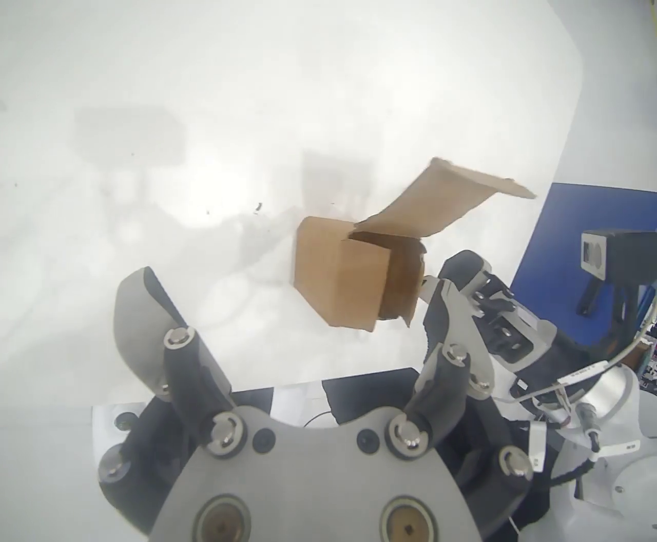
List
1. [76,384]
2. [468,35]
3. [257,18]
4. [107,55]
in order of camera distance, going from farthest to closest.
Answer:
[468,35] > [76,384] > [257,18] > [107,55]

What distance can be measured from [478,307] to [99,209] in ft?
1.03

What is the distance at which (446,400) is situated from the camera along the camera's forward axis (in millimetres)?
66

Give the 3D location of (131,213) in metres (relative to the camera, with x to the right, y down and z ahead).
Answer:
(-0.147, -0.045, 0.186)

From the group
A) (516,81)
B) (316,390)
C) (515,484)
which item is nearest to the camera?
(515,484)

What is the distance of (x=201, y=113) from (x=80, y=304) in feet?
0.59

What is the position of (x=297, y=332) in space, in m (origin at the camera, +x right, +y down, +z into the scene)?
(-0.026, 0.074, 0.293)

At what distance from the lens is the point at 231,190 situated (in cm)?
21.3

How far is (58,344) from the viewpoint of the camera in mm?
189

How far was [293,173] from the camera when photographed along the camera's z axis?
9.12 inches

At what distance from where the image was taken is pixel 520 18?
11.08 inches

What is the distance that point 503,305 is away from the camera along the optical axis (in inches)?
8.00

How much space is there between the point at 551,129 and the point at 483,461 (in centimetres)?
55.0

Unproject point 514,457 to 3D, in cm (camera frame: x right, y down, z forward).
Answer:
(5.3, 5.1, 6.2)

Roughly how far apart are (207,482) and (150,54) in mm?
247

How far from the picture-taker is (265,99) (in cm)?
20.2

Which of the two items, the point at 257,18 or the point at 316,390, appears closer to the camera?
the point at 257,18

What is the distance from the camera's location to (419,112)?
0.27 m

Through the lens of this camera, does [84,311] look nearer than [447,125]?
Yes

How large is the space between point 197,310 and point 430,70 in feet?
1.15

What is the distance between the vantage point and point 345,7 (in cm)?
20.2

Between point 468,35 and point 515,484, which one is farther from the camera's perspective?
point 468,35

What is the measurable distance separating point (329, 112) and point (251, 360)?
27.0cm
